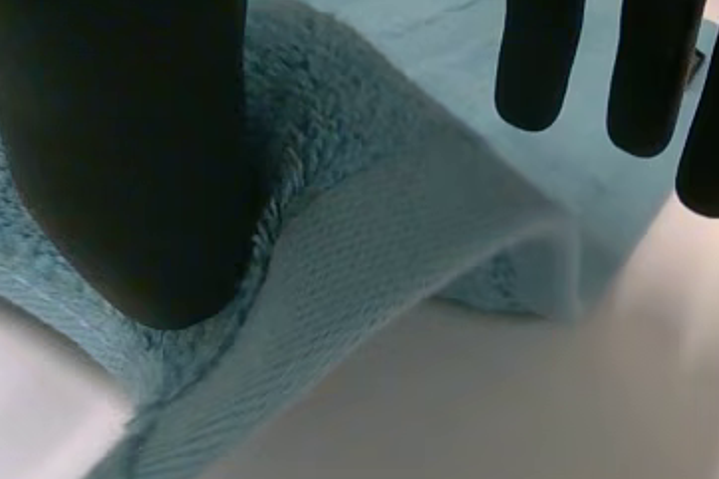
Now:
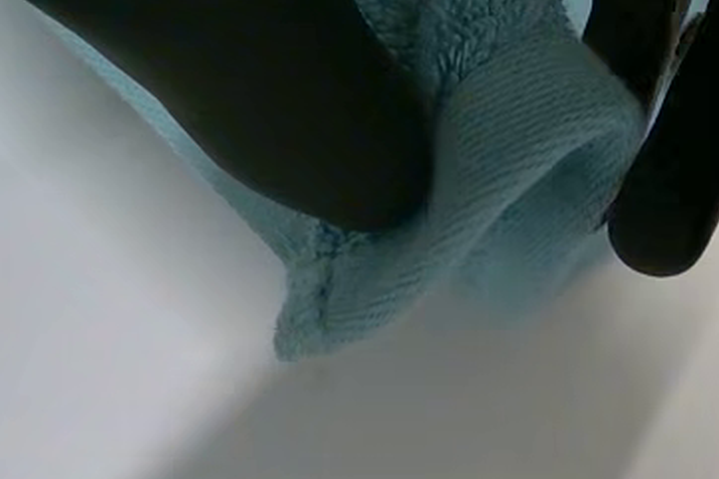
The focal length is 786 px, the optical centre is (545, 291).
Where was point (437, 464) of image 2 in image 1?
out of view
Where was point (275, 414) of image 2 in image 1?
out of view
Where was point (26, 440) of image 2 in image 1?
out of view
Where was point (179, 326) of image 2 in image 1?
out of view
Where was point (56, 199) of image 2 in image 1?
out of view
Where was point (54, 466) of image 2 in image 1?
out of view
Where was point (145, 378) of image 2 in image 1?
out of view
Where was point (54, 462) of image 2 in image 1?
out of view
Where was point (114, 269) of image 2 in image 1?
out of view
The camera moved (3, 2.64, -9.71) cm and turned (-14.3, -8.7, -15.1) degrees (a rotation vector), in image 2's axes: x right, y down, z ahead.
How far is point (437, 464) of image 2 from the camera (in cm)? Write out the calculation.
Match in image 1: out of view, so can't triangulate
Depth by eye ≈ 19.8 cm
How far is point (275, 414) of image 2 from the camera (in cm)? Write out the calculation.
Match in image 1: out of view, so can't triangulate
Depth by eye ≈ 18.3 cm
